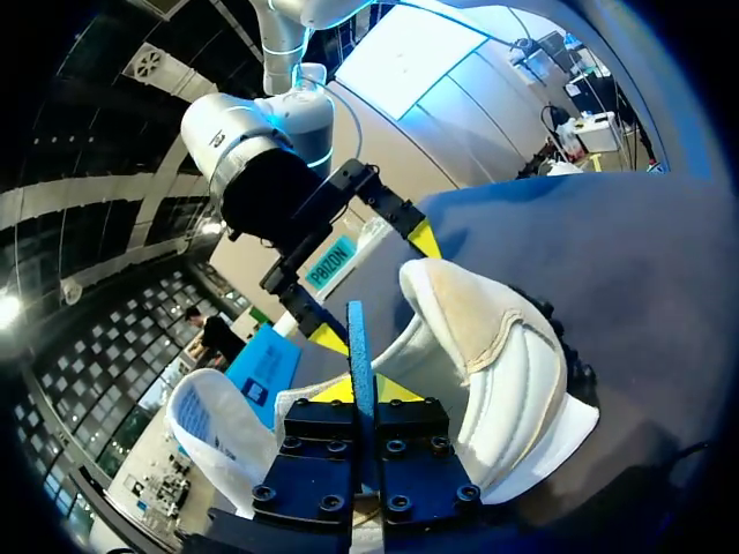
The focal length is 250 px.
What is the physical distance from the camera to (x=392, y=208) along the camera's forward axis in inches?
6.78

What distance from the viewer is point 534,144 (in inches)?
67.90

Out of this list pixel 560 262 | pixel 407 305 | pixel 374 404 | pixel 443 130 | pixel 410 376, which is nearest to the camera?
pixel 374 404

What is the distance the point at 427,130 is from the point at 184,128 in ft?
6.641

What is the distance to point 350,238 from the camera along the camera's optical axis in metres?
2.140

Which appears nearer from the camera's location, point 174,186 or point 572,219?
point 572,219

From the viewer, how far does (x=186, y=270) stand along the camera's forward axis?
20.618 feet

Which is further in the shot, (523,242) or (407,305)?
(407,305)

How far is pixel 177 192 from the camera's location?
5072 millimetres

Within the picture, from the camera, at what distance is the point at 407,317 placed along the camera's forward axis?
340 mm

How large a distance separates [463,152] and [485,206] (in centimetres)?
184.0

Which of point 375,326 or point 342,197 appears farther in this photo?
point 375,326

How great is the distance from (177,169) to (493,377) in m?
7.493

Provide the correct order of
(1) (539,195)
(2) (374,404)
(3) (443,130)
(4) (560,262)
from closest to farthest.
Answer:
1. (2) (374,404)
2. (4) (560,262)
3. (1) (539,195)
4. (3) (443,130)

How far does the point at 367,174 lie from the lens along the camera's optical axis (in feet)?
0.563

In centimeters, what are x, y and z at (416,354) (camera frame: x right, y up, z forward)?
(2.7, -4.0, 13.0)

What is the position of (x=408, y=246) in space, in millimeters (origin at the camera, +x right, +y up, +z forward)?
(100, 90, 595)

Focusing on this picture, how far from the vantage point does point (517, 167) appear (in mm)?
1830

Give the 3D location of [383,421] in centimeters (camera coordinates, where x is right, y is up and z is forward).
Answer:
(0.5, -4.7, 7.3)

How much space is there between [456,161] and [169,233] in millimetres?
8083

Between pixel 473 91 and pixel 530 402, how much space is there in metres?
2.510

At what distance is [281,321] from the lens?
2175 mm

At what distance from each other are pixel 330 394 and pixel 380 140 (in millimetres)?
2073
